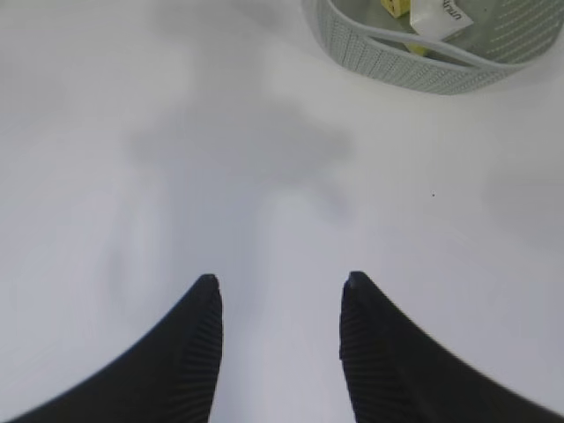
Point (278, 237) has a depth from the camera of 12.8 inches.
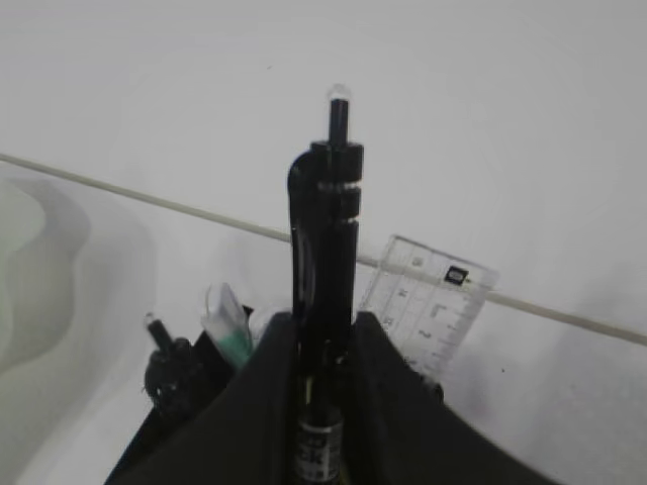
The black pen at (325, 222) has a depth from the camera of 4.2 inches.
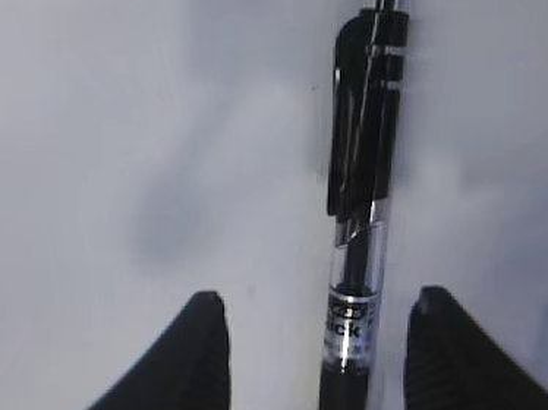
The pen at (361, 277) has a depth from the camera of 6.6 inches.
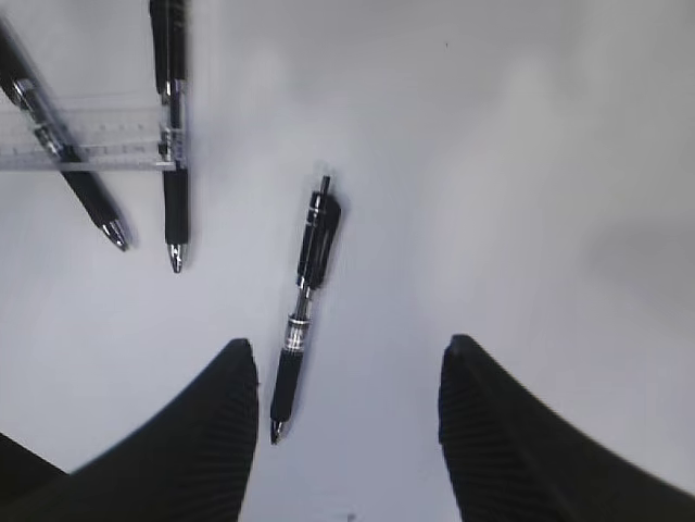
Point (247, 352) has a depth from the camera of 4.3 inches.
